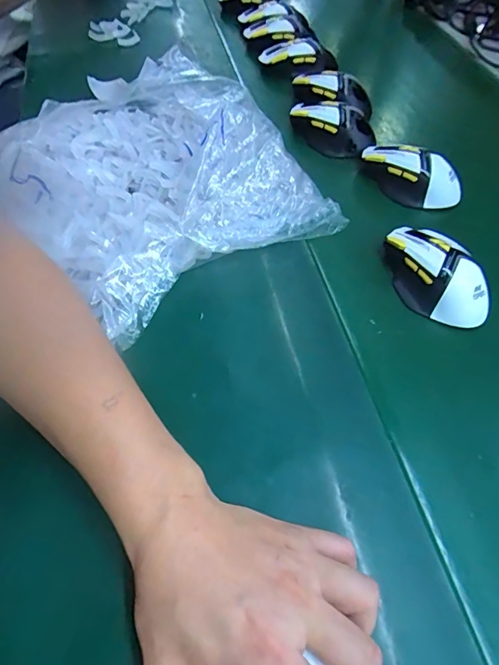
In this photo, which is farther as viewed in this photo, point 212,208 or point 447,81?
point 447,81

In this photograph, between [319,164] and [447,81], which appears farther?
[447,81]

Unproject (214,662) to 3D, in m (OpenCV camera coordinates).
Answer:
(-0.017, 0.158, 0.209)

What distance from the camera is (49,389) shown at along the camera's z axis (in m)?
0.28

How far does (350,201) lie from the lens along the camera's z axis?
1.691 ft

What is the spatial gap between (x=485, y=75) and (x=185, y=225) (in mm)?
607

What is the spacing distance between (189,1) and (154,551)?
3.115 feet

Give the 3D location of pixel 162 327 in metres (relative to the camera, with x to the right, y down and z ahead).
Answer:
(-0.077, -0.004, 0.384)

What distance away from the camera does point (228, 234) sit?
41.2 centimetres

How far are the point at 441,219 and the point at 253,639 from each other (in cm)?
45.4

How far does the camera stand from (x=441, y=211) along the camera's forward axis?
491 mm

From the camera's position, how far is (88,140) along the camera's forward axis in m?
0.49

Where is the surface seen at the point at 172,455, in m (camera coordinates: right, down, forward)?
(-0.048, 0.076, 0.270)

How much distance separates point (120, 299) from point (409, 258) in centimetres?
26.6

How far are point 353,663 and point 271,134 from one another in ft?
1.61

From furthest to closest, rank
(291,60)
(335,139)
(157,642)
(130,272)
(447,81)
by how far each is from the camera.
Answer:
(447,81) → (291,60) → (335,139) → (130,272) → (157,642)

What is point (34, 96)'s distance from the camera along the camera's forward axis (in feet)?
2.58

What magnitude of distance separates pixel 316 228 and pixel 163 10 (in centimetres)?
59.8

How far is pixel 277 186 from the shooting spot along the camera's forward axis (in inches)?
17.56

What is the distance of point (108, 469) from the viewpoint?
0.26m

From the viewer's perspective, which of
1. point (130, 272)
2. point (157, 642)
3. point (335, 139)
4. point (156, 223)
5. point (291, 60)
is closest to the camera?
point (157, 642)

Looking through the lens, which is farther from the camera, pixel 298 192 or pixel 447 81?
pixel 447 81

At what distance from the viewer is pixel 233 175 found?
45.9 cm
